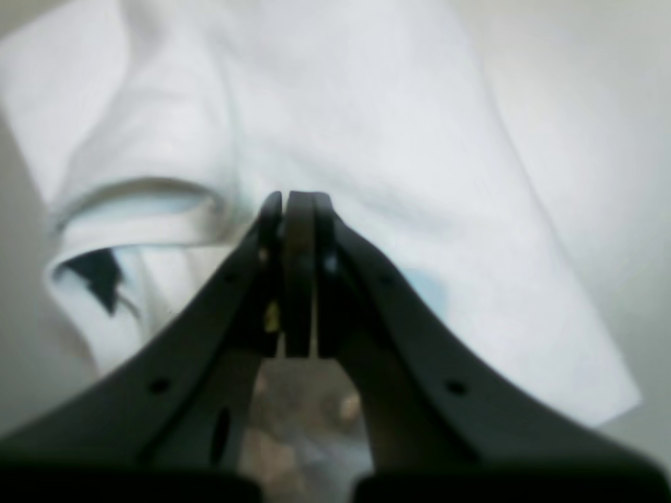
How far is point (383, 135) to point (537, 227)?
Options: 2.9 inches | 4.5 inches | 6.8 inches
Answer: 2.9 inches
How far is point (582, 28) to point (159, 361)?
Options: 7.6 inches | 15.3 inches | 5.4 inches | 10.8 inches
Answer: 7.6 inches
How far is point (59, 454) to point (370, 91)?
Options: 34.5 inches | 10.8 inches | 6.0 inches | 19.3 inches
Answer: 6.0 inches
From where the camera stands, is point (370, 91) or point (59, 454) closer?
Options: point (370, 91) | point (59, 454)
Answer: point (59, 454)
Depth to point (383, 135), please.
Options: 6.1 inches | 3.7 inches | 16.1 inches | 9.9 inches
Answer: 6.1 inches
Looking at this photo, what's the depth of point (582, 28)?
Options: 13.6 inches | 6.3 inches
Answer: 6.3 inches
